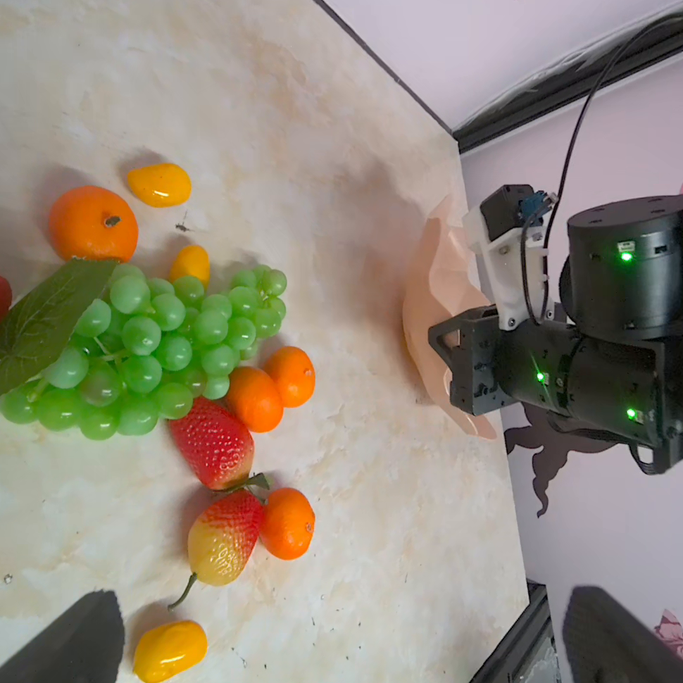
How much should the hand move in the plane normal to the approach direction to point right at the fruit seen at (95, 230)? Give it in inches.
4.8 inches left, then 1.3 inches up

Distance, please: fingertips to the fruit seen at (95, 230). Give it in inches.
about 8.5 inches

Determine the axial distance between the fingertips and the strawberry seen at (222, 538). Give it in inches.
about 5.1 inches

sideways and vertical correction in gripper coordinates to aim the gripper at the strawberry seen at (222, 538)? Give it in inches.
2.5 inches left, then 4.6 inches down

